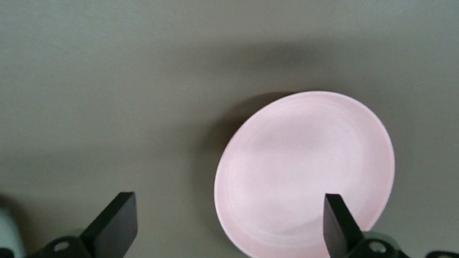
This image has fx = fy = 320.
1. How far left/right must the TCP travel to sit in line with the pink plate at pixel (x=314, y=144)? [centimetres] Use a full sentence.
The arm's lateral step to align the jaws with the pink plate at pixel (x=314, y=144) is 8.1 cm right.
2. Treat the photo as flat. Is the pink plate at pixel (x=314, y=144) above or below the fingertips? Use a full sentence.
In the photo, the pink plate at pixel (x=314, y=144) is above the fingertips.
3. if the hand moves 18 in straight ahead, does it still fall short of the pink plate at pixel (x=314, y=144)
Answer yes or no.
no
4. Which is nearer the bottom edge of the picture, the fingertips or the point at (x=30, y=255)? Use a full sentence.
The point at (x=30, y=255) is closer to the bottom edge than the fingertips.
